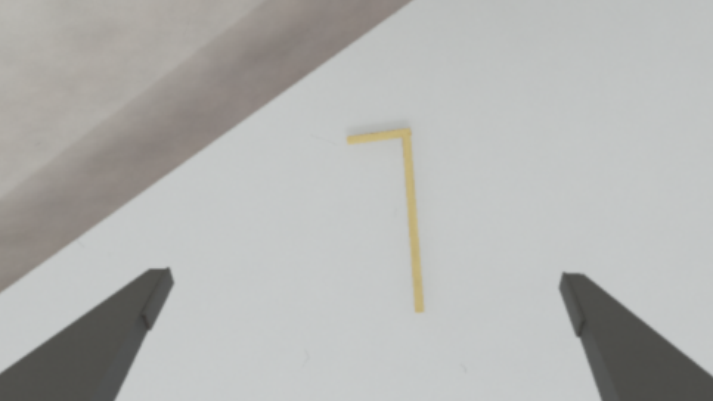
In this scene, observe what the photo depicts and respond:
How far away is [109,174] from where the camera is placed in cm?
45.4

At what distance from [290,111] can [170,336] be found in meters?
0.131

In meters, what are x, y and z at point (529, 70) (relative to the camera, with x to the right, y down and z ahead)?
(0.079, -0.060, 0.239)

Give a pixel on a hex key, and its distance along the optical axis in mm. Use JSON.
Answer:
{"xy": [409, 199], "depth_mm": 246}

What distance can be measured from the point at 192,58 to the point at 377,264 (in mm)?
218

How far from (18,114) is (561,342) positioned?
1.115 feet

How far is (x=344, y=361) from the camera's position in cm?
25.0

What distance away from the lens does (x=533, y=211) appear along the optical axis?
23.2 centimetres

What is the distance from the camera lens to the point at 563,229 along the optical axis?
0.227 m

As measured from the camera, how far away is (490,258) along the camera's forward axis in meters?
0.235

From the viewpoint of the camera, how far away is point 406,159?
0.814ft

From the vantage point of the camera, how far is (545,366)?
0.223 meters

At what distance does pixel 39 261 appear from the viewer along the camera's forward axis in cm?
52.7

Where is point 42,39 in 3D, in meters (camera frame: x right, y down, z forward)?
(-0.173, -0.089, 0.299)
